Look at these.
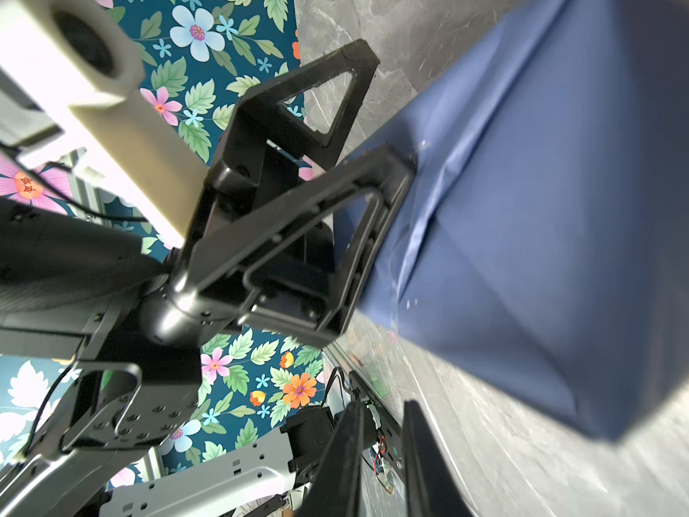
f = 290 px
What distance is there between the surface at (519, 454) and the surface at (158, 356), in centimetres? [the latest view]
Roughly 28.2 centimetres.
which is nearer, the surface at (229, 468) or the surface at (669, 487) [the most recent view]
The surface at (669, 487) is nearer the lens.
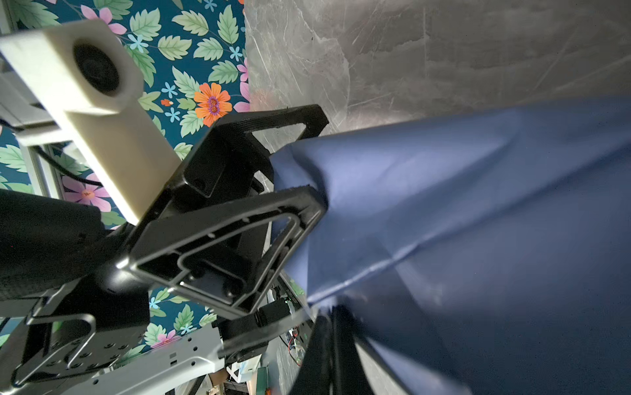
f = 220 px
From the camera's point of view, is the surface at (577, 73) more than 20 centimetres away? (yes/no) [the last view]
No
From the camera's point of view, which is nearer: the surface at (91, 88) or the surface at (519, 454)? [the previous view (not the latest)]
The surface at (91, 88), I think.
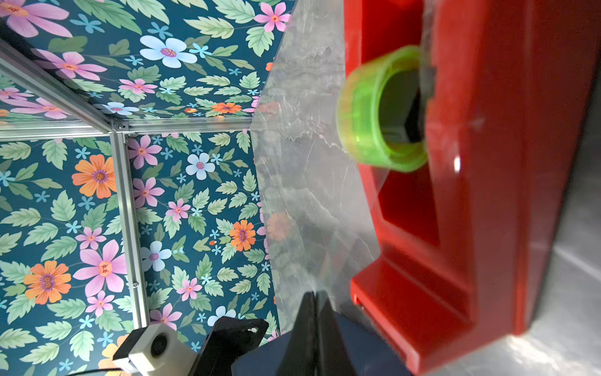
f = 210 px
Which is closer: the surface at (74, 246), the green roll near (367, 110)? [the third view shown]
The nearer one is the green roll near (367, 110).
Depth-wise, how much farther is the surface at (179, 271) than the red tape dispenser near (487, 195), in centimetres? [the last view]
My estimate is 63.2 centimetres.
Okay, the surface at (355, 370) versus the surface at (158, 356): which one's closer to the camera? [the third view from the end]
the surface at (158, 356)
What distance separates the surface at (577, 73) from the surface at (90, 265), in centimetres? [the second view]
30.9 centimetres
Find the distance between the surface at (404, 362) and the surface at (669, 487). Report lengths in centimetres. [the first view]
They're about 26.4 centimetres apart.
